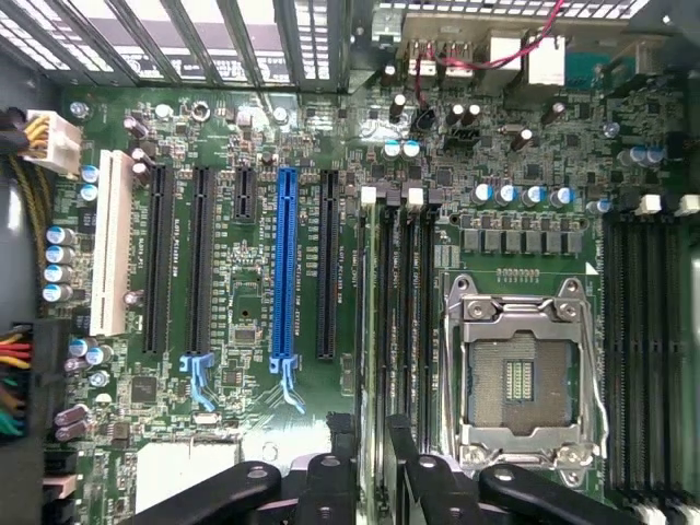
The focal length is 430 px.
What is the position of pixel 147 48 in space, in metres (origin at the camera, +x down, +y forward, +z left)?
(-0.095, 0.184, 0.087)

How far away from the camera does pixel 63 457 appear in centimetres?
19.8

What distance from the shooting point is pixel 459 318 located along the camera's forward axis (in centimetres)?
21.1

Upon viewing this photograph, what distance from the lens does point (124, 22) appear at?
6.55 inches

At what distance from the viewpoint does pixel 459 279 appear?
0.701 feet

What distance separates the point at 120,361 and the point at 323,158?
5.52 inches

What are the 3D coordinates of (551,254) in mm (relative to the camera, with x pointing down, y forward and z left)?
(-7, 217, -103)

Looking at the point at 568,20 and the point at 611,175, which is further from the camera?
the point at 611,175

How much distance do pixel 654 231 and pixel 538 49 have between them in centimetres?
10.8

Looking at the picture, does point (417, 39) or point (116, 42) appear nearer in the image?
point (116, 42)

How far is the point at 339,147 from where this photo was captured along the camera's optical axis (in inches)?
8.55

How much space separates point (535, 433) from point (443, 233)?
0.351ft

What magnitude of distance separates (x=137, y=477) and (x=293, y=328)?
0.337 ft

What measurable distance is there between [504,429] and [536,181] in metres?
0.12

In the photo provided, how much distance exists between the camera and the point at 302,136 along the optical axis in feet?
0.71

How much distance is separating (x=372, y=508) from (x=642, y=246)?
18.7cm

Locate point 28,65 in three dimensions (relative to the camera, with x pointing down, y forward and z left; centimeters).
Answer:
(-9.3, 19.7, 14.8)

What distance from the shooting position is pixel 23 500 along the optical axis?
0.17 metres

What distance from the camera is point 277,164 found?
21.6cm

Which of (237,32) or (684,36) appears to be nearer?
(237,32)

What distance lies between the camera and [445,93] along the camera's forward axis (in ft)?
0.72
